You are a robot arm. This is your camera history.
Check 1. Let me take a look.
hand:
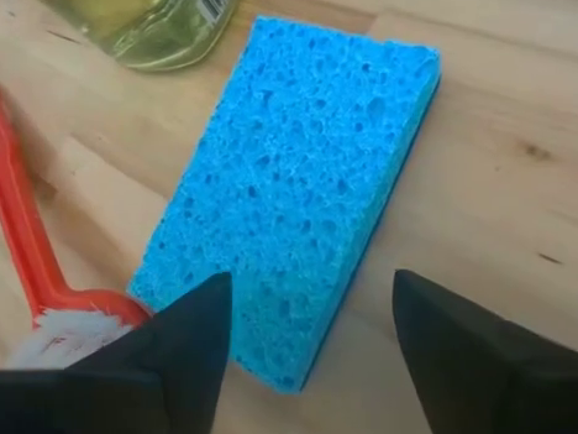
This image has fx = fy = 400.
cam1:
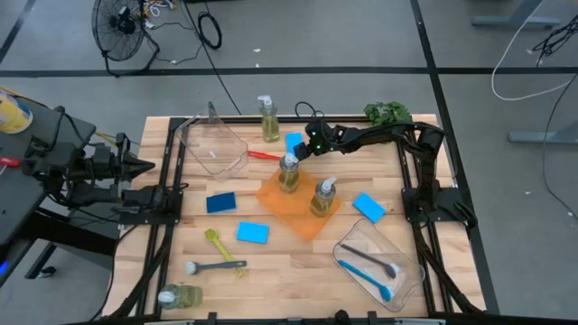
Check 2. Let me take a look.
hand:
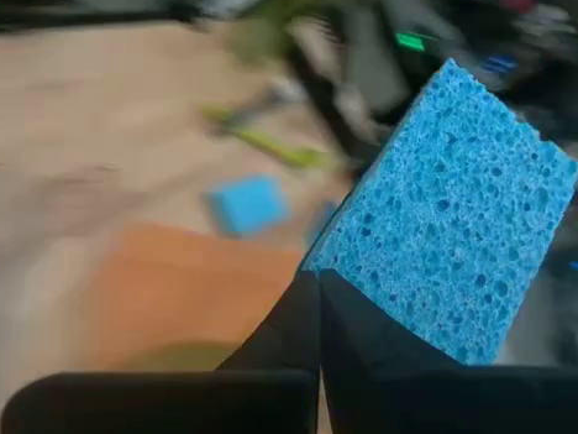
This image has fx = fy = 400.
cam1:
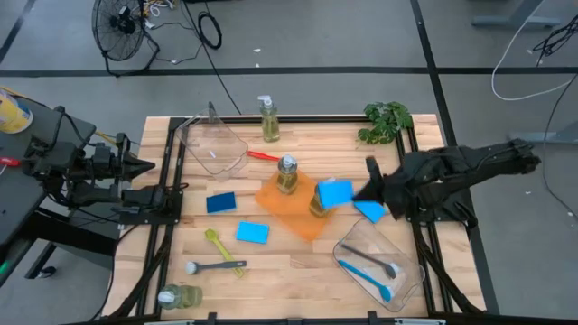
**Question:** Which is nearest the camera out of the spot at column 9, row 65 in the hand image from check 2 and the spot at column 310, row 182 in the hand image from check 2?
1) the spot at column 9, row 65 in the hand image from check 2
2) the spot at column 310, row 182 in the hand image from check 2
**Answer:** 1)

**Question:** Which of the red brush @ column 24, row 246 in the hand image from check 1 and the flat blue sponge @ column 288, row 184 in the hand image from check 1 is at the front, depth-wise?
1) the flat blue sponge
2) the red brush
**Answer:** 1)

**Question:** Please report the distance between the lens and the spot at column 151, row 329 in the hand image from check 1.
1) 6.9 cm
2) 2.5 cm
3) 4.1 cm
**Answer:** 1)

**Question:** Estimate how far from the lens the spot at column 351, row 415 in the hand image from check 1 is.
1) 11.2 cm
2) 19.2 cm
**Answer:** 1)

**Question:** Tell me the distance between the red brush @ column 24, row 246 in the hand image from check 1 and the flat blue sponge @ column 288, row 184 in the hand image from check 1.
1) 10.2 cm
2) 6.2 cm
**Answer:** 1)

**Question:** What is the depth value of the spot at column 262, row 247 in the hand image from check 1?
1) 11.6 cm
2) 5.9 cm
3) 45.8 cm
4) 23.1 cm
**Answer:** 1)

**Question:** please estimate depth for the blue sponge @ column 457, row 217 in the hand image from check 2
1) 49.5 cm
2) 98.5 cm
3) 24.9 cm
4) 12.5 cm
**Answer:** 4)

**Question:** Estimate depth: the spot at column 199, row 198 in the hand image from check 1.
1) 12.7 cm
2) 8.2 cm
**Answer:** 1)

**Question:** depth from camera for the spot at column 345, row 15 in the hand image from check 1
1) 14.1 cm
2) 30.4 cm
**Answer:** 1)

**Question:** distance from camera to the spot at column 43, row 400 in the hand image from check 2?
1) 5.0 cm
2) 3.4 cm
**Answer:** 2)

